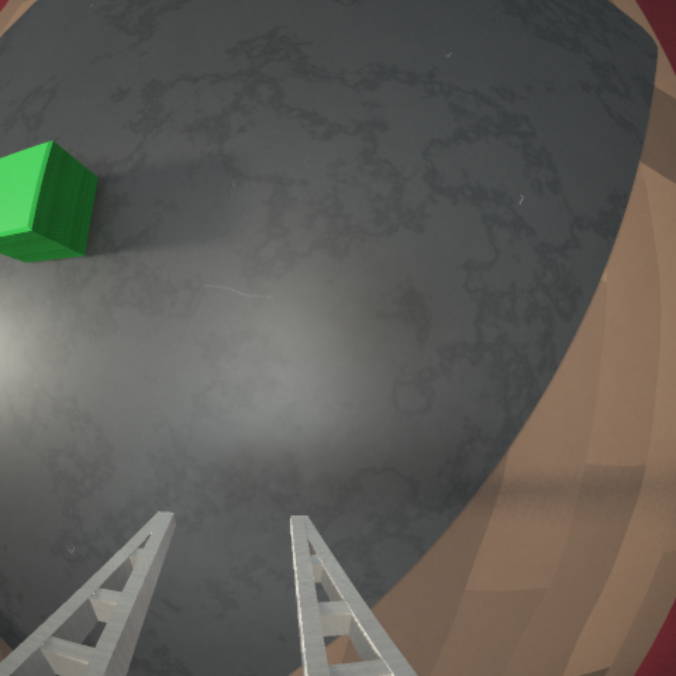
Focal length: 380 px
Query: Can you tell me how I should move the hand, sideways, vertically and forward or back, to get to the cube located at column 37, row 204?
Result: The fingertips need to go 2.8 inches left, 3.5 inches up and 1.3 inches forward.
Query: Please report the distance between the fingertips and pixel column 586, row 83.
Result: 9.7 inches in a straight line.
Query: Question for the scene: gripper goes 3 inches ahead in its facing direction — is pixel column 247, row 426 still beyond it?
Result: no
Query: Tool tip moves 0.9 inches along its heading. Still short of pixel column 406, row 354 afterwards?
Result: yes
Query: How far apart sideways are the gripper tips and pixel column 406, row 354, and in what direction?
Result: 2.2 inches right, roughly.
